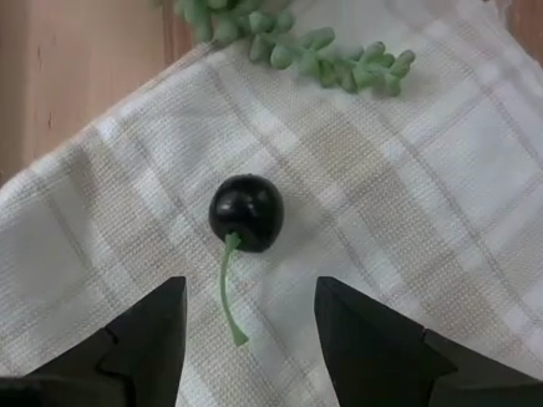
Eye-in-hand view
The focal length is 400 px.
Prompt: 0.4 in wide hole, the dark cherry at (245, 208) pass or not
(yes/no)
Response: No

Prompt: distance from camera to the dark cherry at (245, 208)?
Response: About 0.125 m

